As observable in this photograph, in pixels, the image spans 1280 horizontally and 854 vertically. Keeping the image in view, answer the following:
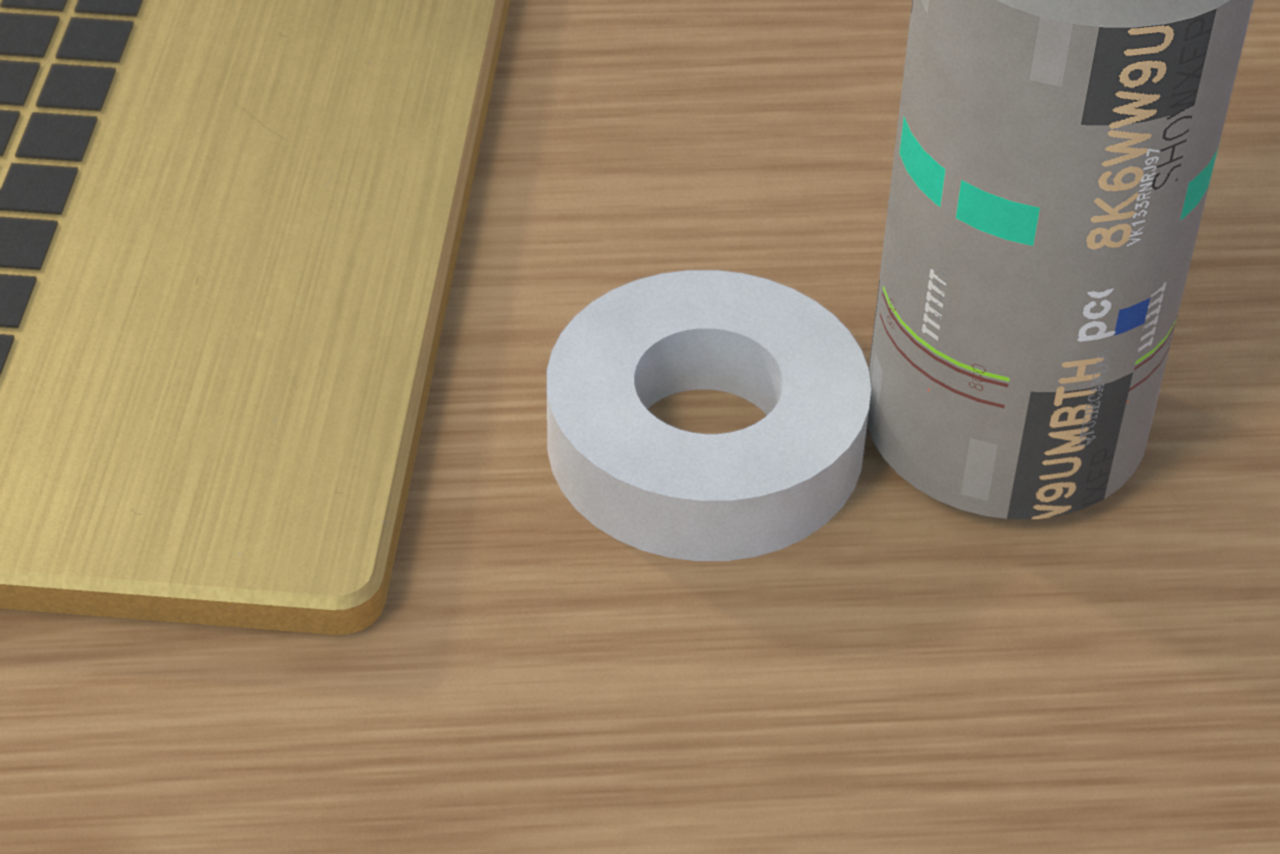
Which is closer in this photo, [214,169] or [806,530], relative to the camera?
[806,530]

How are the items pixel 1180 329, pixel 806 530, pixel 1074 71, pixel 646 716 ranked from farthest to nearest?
pixel 1180 329
pixel 806 530
pixel 646 716
pixel 1074 71

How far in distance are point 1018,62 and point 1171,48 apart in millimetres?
26

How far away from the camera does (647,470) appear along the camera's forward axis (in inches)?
19.83

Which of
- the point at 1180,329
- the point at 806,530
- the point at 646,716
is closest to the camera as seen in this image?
the point at 646,716

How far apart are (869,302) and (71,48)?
20.9cm

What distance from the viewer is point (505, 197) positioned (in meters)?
0.59

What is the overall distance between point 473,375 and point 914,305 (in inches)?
4.37

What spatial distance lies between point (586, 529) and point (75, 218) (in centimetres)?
14.6

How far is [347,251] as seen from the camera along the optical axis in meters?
0.56

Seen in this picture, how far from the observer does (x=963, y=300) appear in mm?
476

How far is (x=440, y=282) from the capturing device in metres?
0.55

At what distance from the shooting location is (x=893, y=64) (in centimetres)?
62.9

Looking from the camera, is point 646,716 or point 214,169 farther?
point 214,169

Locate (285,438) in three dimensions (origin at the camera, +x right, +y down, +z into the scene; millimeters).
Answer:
(-75, 2, 518)

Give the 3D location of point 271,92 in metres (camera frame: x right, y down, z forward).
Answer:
(-0.090, -0.082, 0.598)

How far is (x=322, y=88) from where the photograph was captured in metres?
0.60

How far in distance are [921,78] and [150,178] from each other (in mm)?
206

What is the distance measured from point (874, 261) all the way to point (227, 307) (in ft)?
0.50

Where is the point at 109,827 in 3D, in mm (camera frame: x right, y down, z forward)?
(-101, 76, 464)

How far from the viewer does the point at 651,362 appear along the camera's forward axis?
0.53 meters

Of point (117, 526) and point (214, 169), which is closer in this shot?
point (117, 526)

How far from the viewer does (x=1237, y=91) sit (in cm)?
62.4
